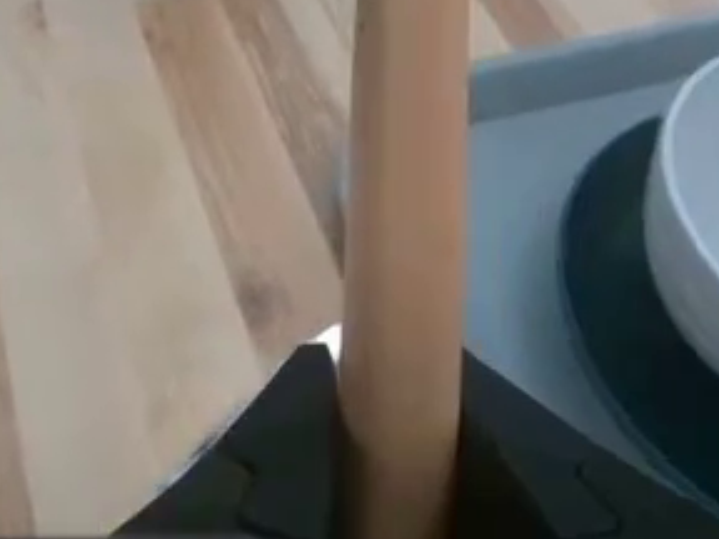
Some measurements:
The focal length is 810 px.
Tell me if the utensil at <410, 81> is nearer to the camera than 50 mm.
1) No 2) Yes
1) No
Check if the surface at <16, 358> is closer to camera than the surface at <265, 131>.
1) Yes 2) No
1) Yes
I want to know how far the surface at <268, 163> is from the camera.
1) 355 mm 2) 83 mm 3) 171 mm 4) 40 mm
1) 355 mm
How far do you reckon the utensil at <410, 81> is from the surface at <63, 160>?
1) 140 mm 2) 31 mm 3) 66 mm 4) 295 mm
4) 295 mm
Given the surface at <63, 160> and the surface at <83, 380>, return the one closer to the camera.
1) the surface at <63, 160> 2) the surface at <83, 380>
2) the surface at <83, 380>
